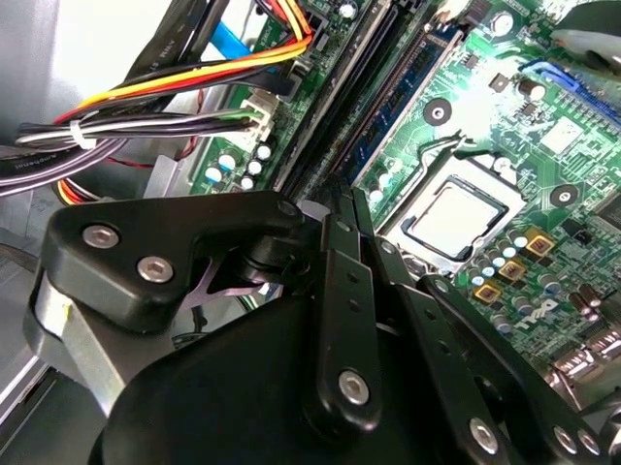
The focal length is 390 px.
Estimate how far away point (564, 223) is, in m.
0.187
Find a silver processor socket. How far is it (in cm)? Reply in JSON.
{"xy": [460, 201], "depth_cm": 18.0}
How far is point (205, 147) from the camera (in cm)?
18.9
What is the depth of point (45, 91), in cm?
19.2
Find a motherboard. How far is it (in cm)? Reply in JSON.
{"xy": [477, 136], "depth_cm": 16.8}
